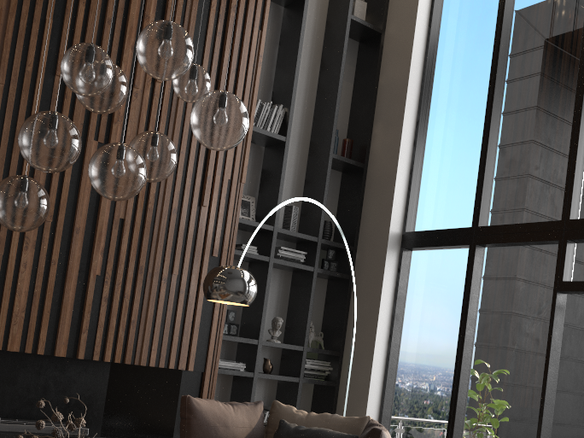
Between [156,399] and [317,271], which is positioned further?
[317,271]

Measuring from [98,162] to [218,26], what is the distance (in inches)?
139

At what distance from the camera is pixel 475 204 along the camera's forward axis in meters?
6.42

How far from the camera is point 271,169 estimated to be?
6.94 m

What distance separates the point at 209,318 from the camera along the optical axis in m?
6.08

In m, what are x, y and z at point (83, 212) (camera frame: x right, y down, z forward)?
(-1.54, -0.05, 5.51)

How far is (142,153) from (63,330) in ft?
7.78

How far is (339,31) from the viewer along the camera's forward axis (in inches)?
293

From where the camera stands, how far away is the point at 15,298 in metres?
5.15

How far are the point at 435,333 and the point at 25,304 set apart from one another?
347cm

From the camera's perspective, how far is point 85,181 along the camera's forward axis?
5.52 metres

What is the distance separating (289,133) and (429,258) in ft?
5.59

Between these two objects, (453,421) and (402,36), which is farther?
(402,36)

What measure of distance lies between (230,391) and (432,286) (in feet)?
6.80

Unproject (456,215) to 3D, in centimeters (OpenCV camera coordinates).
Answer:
(146, -2, 671)

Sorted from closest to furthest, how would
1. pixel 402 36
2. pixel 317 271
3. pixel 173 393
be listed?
pixel 173 393, pixel 317 271, pixel 402 36

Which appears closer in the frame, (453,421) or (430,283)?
(453,421)

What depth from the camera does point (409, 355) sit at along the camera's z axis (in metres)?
6.77

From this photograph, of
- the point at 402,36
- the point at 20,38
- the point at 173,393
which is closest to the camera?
the point at 20,38

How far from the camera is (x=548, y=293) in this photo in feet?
18.9

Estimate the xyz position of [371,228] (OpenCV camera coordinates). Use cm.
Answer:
(76, 10, 717)

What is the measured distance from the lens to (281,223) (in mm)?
7175

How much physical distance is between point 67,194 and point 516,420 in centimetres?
381
